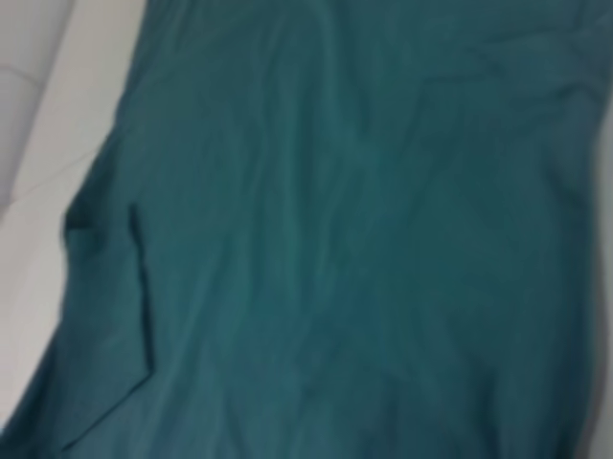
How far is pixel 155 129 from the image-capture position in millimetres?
556

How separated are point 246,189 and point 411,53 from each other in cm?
14.4

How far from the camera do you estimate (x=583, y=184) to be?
23.2 cm

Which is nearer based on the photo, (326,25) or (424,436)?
(424,436)

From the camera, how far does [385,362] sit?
0.267m

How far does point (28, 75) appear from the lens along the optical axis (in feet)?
3.145

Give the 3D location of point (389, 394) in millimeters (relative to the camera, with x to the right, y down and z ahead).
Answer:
(35, 73, 261)

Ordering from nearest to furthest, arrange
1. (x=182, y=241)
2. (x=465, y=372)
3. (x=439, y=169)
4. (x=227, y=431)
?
(x=465, y=372), (x=439, y=169), (x=227, y=431), (x=182, y=241)

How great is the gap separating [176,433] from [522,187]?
249 millimetres

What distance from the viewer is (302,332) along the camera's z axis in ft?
1.021

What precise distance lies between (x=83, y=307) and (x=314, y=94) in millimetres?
281

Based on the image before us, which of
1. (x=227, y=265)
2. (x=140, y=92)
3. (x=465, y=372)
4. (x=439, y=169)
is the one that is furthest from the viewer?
(x=140, y=92)

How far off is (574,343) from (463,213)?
7.3 cm

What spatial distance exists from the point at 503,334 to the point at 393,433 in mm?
65

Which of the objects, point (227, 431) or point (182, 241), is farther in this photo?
point (182, 241)

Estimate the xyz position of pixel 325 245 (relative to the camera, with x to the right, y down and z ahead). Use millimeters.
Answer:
(7, 7, 323)

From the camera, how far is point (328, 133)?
0.359m

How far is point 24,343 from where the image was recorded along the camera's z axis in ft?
2.024

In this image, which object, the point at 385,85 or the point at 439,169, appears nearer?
the point at 439,169

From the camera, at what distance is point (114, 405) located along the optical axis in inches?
16.64

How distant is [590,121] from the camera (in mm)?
239

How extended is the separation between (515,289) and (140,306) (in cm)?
30.3

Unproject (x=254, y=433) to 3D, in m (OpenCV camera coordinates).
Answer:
(-0.031, 0.107, 0.310)
